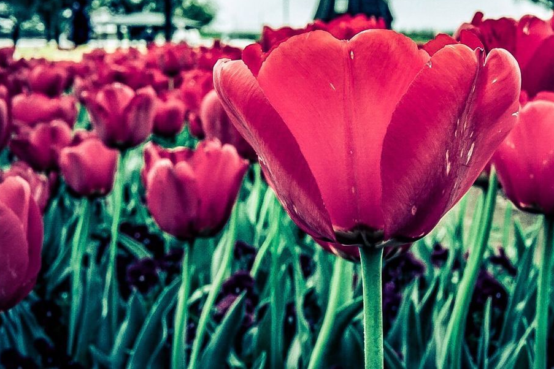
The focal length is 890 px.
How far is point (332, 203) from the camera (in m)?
0.57
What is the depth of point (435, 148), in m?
0.57
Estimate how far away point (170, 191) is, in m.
0.63
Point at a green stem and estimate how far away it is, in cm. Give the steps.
Location: (113, 250)
Endpoints: (111, 336), (123, 151)
Span in the image = sqrt((123 - 111)^2 + (336 - 151)^2) = 185 px
True span: about 14.0 cm
Depth = focal length * true span / span in the image = 890 * 14.0 / 185 = 67.4 cm
